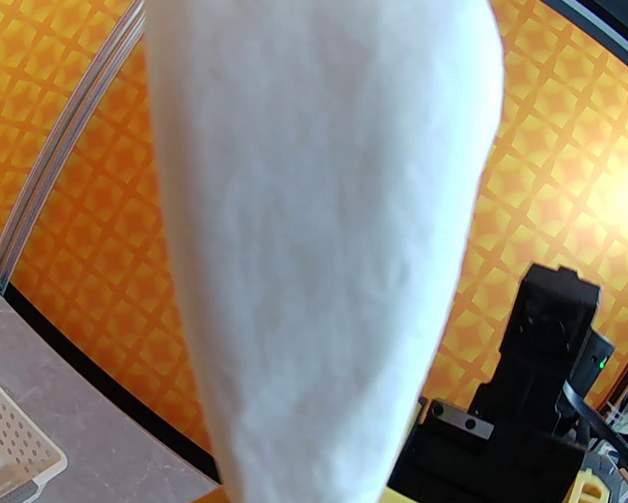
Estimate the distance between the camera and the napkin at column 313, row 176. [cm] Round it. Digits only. 5
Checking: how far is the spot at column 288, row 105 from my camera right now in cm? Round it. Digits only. 5
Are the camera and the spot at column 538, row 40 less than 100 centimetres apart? yep
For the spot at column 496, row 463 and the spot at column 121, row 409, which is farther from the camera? spot at column 121, row 409
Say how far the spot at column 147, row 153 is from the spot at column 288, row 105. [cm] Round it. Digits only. 76
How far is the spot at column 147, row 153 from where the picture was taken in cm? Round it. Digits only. 74
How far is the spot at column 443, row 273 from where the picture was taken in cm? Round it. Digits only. 5
